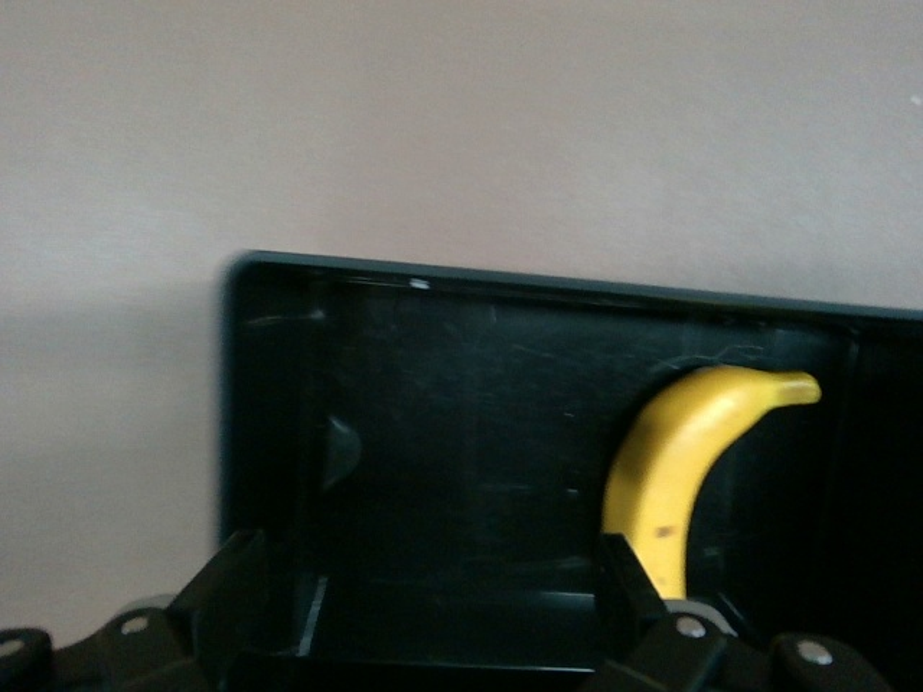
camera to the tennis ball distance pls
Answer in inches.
Not found.
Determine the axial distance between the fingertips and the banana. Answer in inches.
4.3
